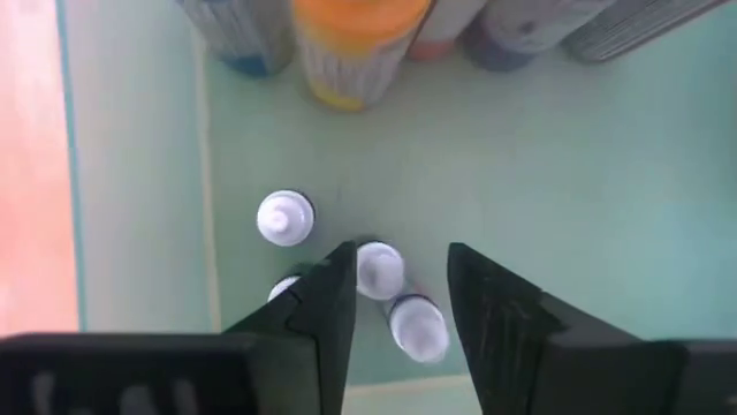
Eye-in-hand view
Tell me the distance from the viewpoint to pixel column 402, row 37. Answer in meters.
0.087 meters
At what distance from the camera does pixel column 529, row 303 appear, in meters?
0.071 meters
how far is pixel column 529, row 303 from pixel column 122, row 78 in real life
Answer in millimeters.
161 millimeters
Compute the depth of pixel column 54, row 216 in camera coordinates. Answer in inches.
5.6 inches
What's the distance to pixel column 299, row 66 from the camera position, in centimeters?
15.0 centimeters
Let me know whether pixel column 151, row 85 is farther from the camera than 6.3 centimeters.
yes
